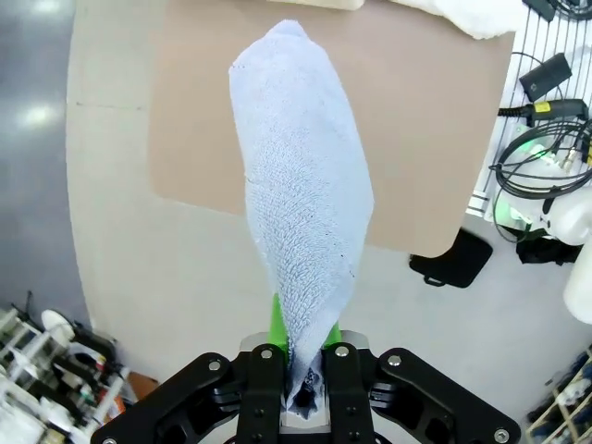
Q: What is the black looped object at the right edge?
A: It is a coiled black cable.
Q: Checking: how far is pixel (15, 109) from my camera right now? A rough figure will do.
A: approximately 1.5 m
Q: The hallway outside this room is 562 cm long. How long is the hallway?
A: 562 cm
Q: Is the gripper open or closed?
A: The gripper is closed on a light blue cloth.
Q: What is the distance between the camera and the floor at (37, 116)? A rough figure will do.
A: approximately 1.5 m
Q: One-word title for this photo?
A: Cloth
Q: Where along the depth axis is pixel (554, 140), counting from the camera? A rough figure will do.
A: approximately 0.6 m
